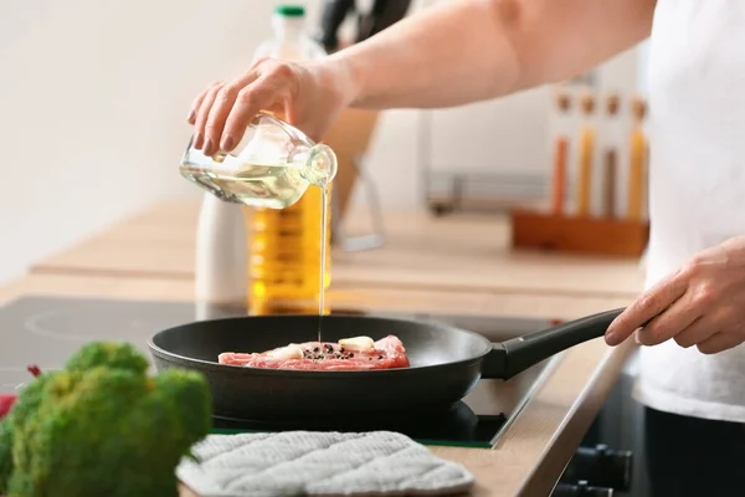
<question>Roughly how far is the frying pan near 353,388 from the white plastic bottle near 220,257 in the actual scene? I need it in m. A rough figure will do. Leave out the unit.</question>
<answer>0.7</answer>
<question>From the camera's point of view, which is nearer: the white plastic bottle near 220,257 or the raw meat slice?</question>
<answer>raw meat slice</answer>
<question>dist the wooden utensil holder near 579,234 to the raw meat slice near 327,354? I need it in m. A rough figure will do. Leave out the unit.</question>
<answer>1.0</answer>
